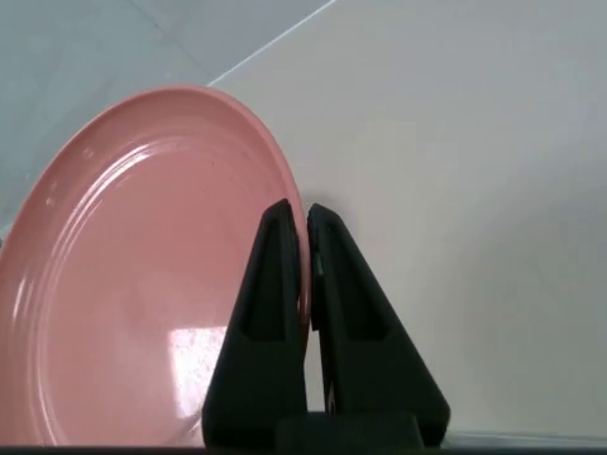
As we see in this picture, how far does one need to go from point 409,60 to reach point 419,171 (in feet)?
0.487

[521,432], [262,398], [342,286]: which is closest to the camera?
[262,398]

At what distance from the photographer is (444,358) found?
285 millimetres

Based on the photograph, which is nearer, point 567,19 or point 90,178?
point 90,178

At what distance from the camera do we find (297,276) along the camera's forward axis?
97mm

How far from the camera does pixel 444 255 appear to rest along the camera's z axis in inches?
12.53

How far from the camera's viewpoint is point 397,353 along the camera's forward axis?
7.8cm

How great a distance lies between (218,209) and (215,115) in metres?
0.034

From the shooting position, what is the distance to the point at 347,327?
85mm

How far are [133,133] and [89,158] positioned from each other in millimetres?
24

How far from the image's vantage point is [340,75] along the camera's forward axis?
509 millimetres

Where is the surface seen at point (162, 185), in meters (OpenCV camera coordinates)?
(-0.057, -0.017, 0.163)

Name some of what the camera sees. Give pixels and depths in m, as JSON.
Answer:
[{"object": "pink plate", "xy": [134, 278], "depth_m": 0.159}]

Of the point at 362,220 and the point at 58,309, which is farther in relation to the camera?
the point at 362,220

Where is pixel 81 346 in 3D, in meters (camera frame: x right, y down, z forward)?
(-0.089, 0.048, 0.160)

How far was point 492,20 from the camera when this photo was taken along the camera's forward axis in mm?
397

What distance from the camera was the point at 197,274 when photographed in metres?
0.146

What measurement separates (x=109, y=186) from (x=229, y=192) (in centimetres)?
6.5
